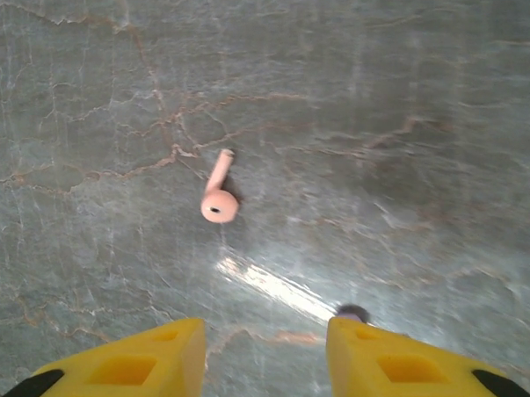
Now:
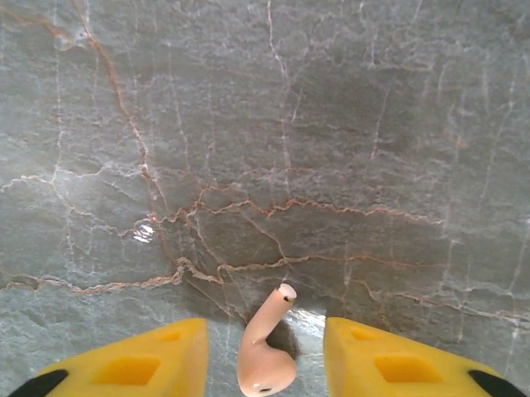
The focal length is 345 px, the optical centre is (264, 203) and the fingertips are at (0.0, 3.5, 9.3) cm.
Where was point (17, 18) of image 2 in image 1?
[95, 21]
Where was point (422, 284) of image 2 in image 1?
[302, 138]
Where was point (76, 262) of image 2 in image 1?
[120, 157]
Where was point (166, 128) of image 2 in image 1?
[165, 67]
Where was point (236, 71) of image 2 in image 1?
[197, 30]
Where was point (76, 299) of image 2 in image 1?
[119, 183]
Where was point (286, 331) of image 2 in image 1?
[232, 184]
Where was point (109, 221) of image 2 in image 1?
[137, 128]
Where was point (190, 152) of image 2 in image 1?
[177, 78]
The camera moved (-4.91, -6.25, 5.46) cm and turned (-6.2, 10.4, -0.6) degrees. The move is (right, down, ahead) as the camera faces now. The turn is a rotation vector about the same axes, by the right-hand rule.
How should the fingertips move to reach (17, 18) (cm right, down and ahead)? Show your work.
Same point in image 1: (95, 21)
Lens distortion: small
Without the rotation = (95, 21) rotated by (6.2, -10.4, 0.6) degrees = (-5, -59)
Shift in y = -59 − 18 = -77 px
Pixels from centre = -59 − 203 = -262 px
Depth = (focal length × move down − pixels from centre × move ahead) ÷ shift = (345 × (-6.25) − (-262) × 5.46) ÷ (-77) = (-2156.25 − (-1430.52)) ÷ (-77) = -725.73 ÷ (-77) = 9.4 cm
Right of the camera = (x − centre x) × depth ÷ focal length = (17 − 264) × 9.4 ÷ 345 = -6.7 cm
Down from the camera = (y − centre y) × depth ÷ focal length = (18 − 203) × 9.4 ÷ 345 = -5.0 cm
Offset = (right, down, depth) − fingertips = (-6.7, -5.0, 9.4) − (0.0, 3.5, 9.3) = (-6.7, -8.5, 0.1) cm
Between the fingers? no
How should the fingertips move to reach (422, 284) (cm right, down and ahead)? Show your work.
Same point in image 1: (302, 138)
Lens distortion: small
Without the rotation = (302, 138) rotated by (6.2, -10.4, 0.6) degrees = (240, 99)
Shift in y = 99 − 284 = -185 px
Pixels from centre = 99 − 203 = -104 px
Depth = (focal length × move down − pixels from centre × move ahead) ÷ shift = (345 × (-6.25) − (-104) × 5.46) ÷ (-185) = (-2156.25 − (-567.84)) ÷ (-185) = -1588.41 ÷ (-185) = 8.6 cm
Right of the camera = (x − centre x) × depth ÷ focal length = (422 − 264) × 8.6 ÷ 345 = 3.9 cm
Down from the camera = (y − centre y) × depth ÷ focal length = (284 − 203) × 8.6 ÷ 345 = 2.0 cm
Offset = (right, down, depth) − fingertips = (3.9, 2.0, 8.6) − (0.0, 3.5, 9.3) = (3.9, -1.5, -0.7) cm
Between the fingers? maybe
